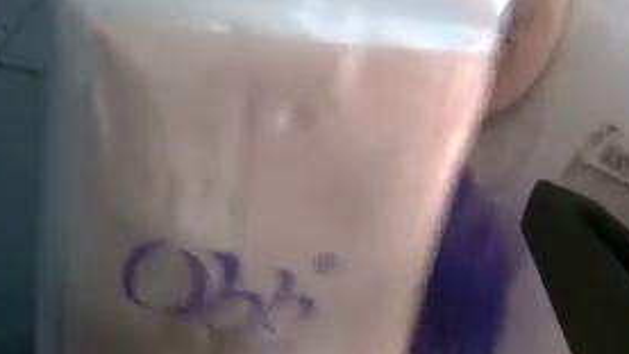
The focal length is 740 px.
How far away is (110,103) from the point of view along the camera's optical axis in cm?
9.3

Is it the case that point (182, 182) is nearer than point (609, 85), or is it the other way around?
point (182, 182)

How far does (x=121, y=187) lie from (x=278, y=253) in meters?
0.024

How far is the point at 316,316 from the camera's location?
0.112 meters

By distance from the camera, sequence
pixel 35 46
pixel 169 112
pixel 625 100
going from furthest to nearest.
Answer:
pixel 35 46
pixel 625 100
pixel 169 112

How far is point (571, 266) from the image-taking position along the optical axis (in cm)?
12.0

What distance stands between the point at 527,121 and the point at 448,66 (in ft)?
0.288

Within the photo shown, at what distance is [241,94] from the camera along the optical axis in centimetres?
9.4

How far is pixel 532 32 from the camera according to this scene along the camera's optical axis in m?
0.187

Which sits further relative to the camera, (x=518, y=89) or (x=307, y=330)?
(x=518, y=89)

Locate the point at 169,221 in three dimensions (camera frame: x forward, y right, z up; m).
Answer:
(0.100, -0.020, -0.006)

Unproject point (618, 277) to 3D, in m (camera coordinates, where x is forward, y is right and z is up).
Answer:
(0.109, 0.041, -0.014)

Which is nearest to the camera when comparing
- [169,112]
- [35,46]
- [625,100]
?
[169,112]

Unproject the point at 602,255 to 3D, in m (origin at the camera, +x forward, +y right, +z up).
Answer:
(0.113, 0.040, -0.011)

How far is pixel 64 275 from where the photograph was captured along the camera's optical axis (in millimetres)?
111

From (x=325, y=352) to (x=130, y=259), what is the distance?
0.112 ft

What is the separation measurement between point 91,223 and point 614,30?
0.377 ft

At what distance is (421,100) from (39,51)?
1.583ft

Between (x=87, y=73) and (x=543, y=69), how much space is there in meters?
0.118

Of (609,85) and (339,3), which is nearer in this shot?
(339,3)

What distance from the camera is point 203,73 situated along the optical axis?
0.302 feet

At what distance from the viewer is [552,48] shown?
179 mm

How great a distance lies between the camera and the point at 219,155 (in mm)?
96
